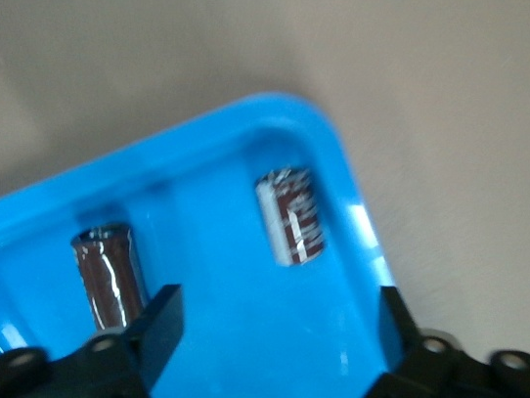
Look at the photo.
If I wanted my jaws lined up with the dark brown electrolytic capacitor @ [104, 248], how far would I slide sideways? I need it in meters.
The sideways correction needed to align the end effector with the dark brown electrolytic capacitor @ [104, 248] is 0.093m to the left.
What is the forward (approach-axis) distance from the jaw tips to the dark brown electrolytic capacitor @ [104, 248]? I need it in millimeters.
In the gripper's forward direction, the gap from the tips to the dark brown electrolytic capacitor @ [104, 248] measures 31mm.
